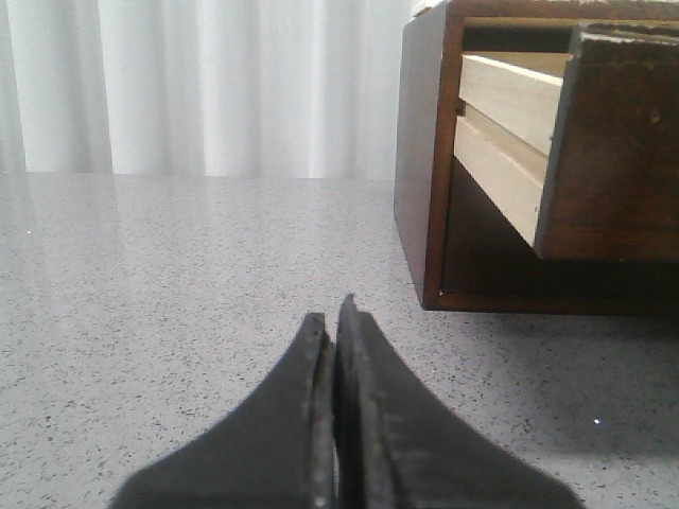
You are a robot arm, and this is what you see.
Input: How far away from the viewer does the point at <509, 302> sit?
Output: The depth is 0.373 m.
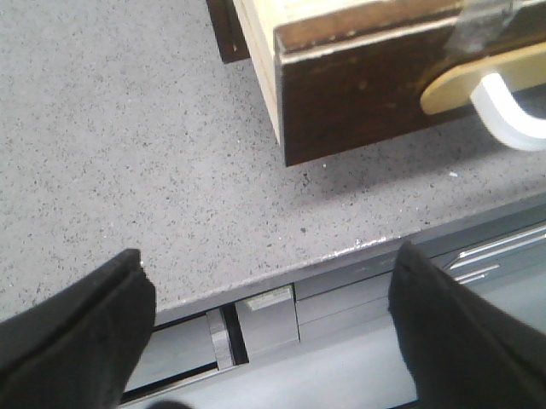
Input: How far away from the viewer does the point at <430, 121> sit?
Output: The depth is 0.184 m.
